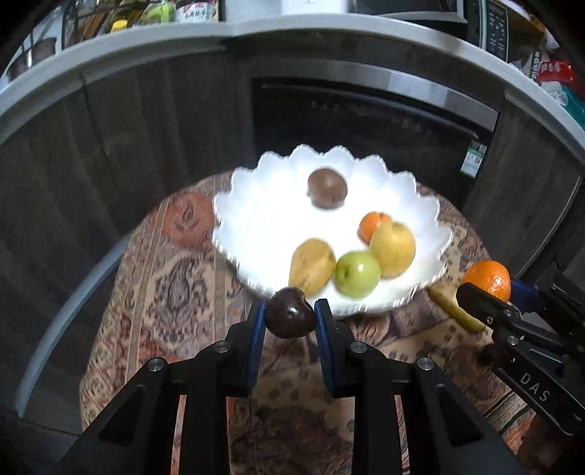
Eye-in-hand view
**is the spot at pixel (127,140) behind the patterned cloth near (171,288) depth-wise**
yes

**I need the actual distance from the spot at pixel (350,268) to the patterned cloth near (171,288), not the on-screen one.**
approximately 20.5 cm

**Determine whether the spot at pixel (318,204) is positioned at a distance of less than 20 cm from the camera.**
no

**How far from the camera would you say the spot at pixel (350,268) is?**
approximately 21.0 cm

